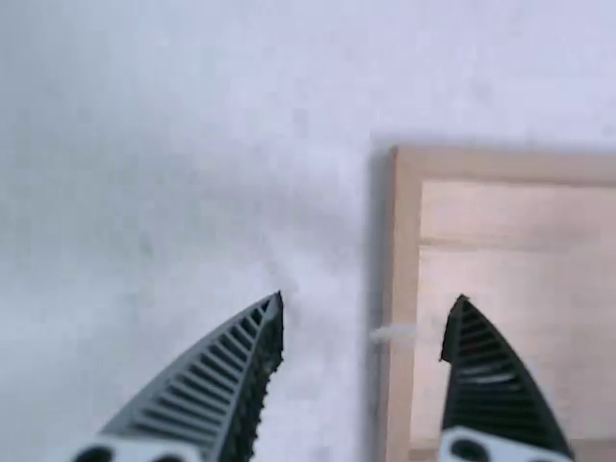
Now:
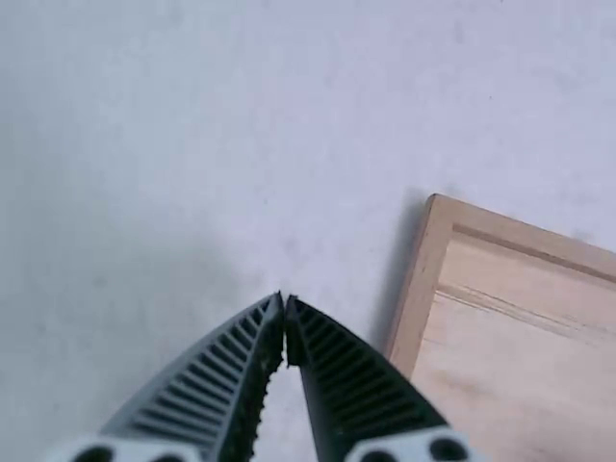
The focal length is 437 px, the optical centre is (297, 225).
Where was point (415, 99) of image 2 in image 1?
out of view
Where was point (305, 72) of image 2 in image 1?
out of view
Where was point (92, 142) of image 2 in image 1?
out of view
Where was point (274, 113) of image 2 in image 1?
out of view
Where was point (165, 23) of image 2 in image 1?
out of view
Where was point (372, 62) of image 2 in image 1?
out of view
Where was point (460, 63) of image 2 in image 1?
out of view
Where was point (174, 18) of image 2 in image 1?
out of view
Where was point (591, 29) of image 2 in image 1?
out of view
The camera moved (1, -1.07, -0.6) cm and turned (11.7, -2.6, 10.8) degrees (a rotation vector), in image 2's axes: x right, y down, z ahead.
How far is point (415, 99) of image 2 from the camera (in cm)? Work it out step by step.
In image 1: out of view, so can't triangulate
Depth ≈ 17.6 cm
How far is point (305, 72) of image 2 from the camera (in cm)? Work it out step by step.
In image 1: out of view, so can't triangulate
Depth ≈ 17.3 cm
